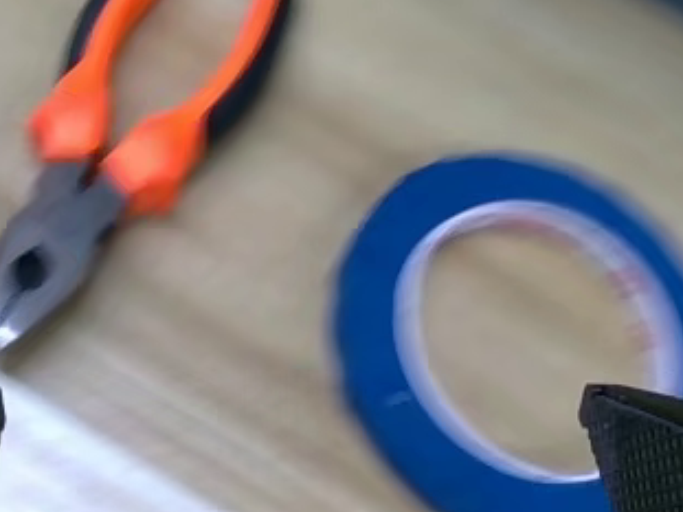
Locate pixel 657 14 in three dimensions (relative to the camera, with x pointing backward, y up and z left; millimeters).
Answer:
(-324, 82, -107)

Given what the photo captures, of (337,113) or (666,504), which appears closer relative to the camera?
(666,504)

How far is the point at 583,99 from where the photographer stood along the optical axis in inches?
11.60

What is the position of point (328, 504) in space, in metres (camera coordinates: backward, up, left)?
(-0.204, -0.059, 0.003)

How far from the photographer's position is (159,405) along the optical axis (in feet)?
0.658

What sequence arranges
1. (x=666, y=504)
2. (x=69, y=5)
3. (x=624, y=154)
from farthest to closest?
1. (x=624, y=154)
2. (x=69, y=5)
3. (x=666, y=504)

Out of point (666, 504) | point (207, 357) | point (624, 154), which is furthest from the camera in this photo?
point (624, 154)

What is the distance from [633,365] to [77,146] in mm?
162

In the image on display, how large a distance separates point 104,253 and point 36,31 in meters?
0.071

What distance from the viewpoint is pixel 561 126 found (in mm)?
286

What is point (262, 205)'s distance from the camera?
0.235m

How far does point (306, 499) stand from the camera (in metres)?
0.202

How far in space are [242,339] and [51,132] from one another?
71mm

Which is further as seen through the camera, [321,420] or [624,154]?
[624,154]

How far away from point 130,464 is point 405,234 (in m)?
0.099

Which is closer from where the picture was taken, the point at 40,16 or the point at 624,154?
the point at 40,16

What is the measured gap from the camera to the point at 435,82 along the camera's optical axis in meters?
0.277

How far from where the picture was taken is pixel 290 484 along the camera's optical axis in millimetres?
203

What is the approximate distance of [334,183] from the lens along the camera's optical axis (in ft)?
0.807

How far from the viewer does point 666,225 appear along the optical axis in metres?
0.281

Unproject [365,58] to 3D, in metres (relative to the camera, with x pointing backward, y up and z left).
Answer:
(-0.271, 0.059, -0.006)

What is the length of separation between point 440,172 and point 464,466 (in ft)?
0.282
